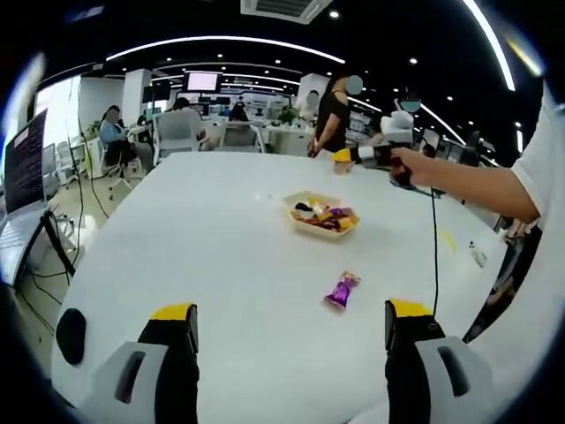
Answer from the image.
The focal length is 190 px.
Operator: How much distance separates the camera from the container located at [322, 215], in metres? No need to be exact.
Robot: approximately 0.48 m
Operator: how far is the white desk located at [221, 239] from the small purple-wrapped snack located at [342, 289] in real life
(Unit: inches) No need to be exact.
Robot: approximately 10 in
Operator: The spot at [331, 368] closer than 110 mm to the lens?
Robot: no
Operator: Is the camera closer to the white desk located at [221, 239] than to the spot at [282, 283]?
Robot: no
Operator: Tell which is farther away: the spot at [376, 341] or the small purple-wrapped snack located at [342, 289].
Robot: the small purple-wrapped snack located at [342, 289]
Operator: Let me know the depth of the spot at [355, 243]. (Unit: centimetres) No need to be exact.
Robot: approximately 44 cm
